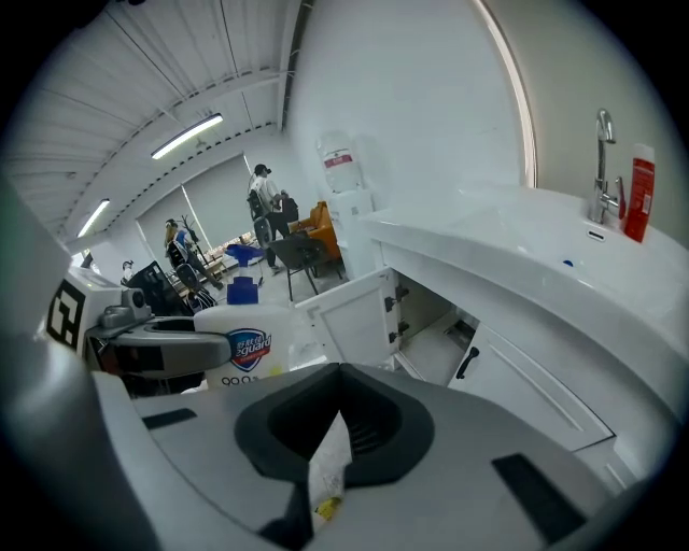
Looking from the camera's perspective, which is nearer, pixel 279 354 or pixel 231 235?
pixel 279 354

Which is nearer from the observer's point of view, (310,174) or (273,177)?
(310,174)

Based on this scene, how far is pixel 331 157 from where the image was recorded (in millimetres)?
1041

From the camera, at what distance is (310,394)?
75 millimetres

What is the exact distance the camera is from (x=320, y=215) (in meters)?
2.27

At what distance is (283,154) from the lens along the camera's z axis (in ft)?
9.52

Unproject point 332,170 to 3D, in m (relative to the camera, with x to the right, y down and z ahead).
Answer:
(-0.081, -0.830, 1.101)

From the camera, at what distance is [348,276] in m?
1.67

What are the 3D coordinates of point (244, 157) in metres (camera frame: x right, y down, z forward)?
(-2.098, -2.626, 2.704)

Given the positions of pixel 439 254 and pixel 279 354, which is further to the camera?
pixel 439 254

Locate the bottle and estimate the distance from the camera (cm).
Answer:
(240, 341), 11.7 cm

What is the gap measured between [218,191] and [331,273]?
3.34m

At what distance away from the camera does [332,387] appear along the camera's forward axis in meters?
0.09

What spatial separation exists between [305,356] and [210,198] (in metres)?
3.96

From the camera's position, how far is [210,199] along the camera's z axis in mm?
2825

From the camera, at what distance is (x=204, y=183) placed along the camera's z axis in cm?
262.9

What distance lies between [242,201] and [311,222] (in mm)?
1904

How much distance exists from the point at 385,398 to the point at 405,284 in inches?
19.86
